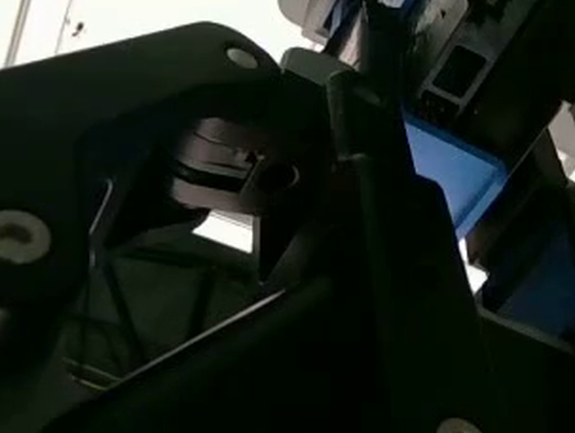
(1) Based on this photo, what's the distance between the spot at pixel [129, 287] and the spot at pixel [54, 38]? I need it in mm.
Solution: 1158
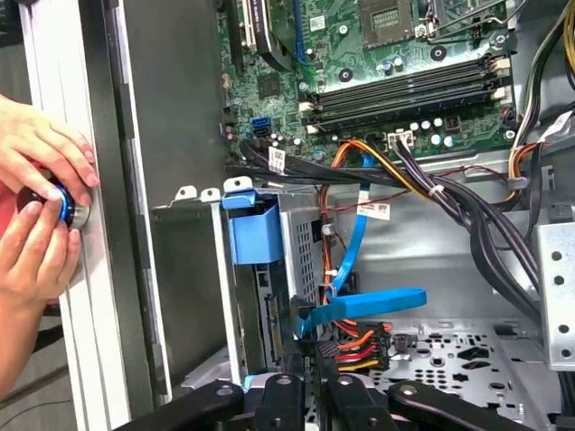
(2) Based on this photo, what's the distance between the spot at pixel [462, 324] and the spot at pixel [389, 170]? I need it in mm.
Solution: 159
